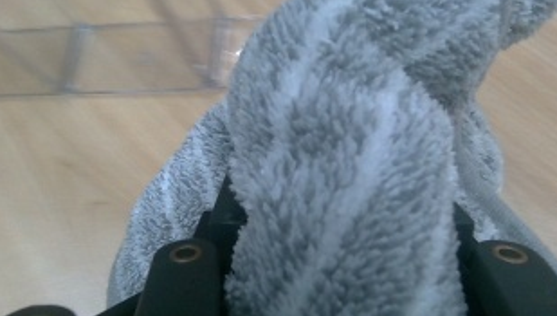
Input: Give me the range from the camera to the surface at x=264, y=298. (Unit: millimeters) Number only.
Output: 66
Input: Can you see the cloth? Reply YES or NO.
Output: YES
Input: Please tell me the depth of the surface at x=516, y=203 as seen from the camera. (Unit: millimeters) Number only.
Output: 154
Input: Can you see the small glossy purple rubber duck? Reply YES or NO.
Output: NO
